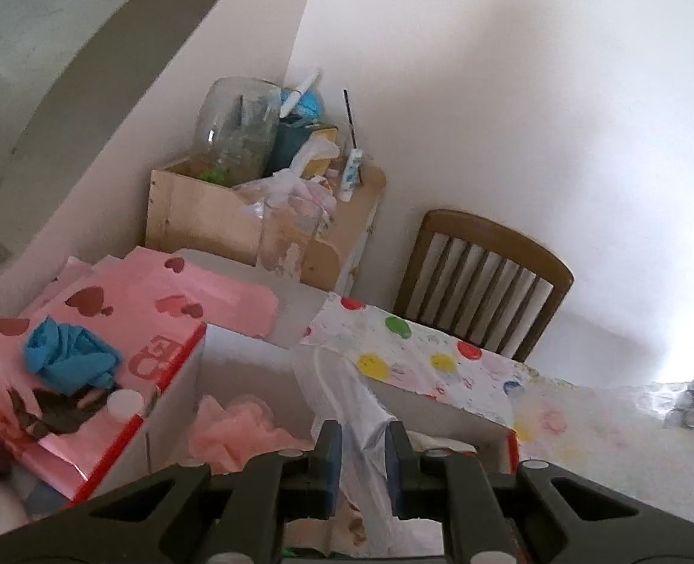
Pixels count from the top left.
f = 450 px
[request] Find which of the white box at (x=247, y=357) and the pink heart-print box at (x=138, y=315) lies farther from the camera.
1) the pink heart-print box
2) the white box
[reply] 1) the pink heart-print box
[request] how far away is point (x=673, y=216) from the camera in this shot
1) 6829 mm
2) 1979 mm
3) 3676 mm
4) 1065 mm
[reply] 4) 1065 mm
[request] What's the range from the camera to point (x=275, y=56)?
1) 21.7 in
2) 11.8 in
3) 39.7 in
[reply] 3) 39.7 in
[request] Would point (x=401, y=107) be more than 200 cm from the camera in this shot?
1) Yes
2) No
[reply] 2) No
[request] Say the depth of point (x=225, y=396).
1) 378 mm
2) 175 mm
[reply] 1) 378 mm
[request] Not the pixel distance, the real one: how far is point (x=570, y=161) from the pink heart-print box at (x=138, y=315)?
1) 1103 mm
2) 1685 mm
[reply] 1) 1103 mm
